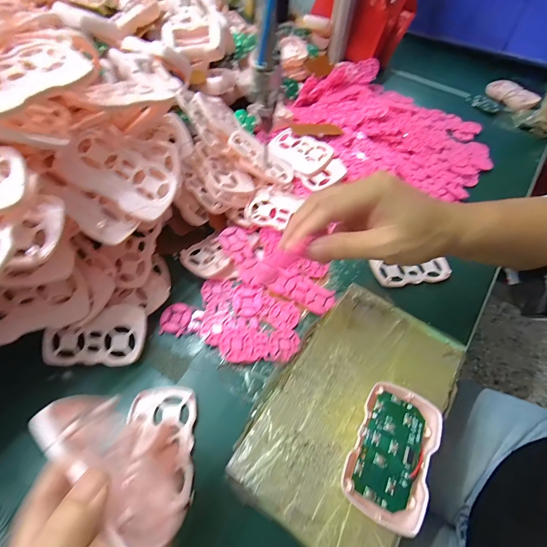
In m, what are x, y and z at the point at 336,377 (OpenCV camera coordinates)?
(0.054, 0.090, 0.260)

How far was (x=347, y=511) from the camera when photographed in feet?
0.68

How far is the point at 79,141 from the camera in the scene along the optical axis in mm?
252

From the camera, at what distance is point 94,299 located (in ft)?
0.92

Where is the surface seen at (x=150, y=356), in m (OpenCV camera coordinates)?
(-0.117, 0.079, 0.288)

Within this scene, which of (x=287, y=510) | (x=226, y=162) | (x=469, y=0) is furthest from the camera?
(x=469, y=0)

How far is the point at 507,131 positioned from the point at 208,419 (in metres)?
0.68

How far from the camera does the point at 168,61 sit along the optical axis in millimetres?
376

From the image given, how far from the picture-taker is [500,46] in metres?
0.71

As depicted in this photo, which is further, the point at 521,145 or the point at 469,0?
the point at 469,0

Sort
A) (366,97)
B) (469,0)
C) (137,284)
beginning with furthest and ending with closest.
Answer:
(469,0)
(366,97)
(137,284)

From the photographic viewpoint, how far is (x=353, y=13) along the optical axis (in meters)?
0.56

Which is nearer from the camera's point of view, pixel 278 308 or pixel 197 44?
pixel 278 308

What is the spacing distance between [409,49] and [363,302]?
0.65 metres

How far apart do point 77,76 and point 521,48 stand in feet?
3.11

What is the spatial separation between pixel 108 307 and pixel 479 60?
0.86 m

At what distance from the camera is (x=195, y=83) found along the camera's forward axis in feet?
1.40

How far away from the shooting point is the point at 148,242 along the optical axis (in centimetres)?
31.3

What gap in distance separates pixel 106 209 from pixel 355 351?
0.25m

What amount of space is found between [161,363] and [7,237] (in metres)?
0.16

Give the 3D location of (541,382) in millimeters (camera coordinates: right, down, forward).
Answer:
(921, 374, 1042)

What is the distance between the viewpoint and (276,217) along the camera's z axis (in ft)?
1.19

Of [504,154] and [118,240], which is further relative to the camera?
[504,154]
